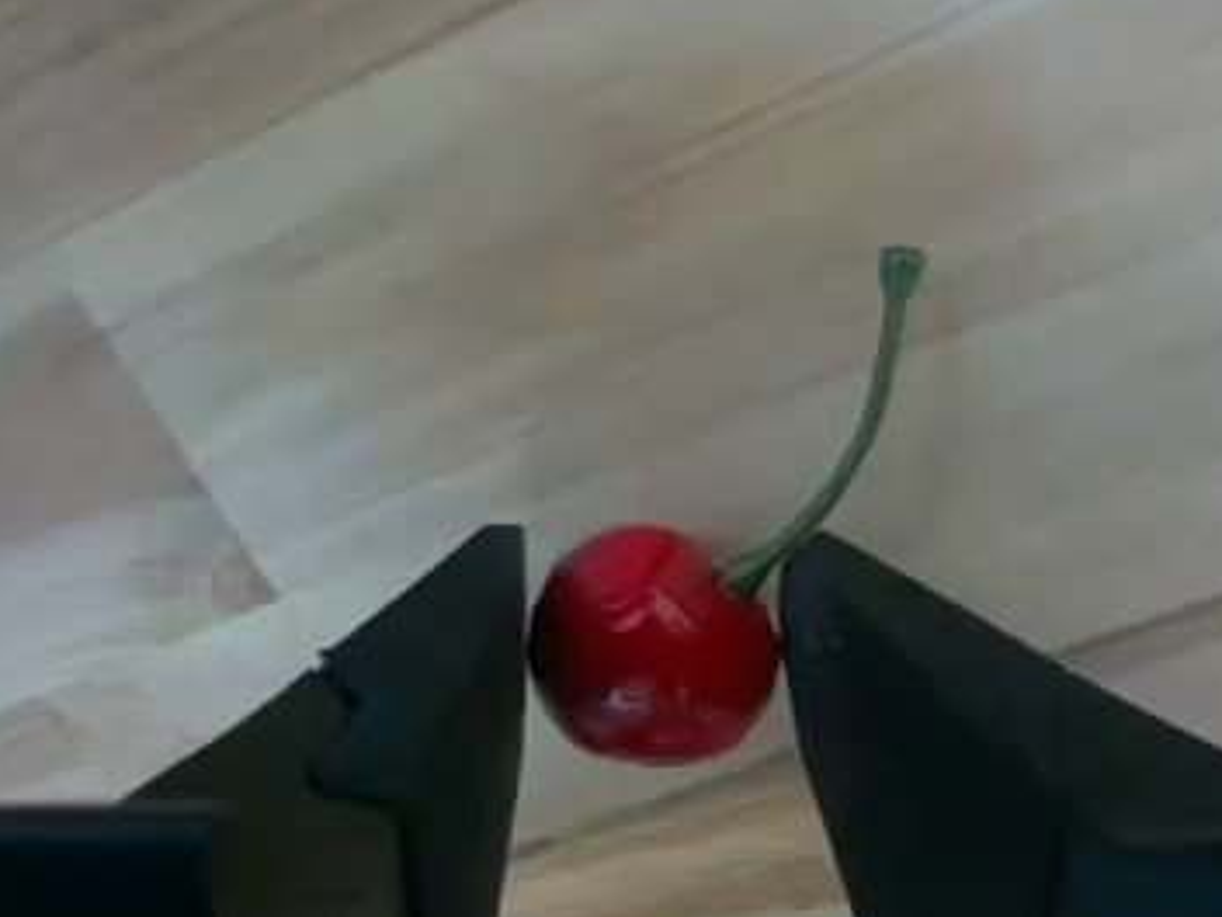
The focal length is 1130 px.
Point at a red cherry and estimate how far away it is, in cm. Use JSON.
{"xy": [650, 640], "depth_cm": 10.1}
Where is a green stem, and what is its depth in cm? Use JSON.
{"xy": [904, 262], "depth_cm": 10.0}
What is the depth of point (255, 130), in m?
0.101
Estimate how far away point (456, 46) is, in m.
0.097
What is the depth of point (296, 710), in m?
0.068
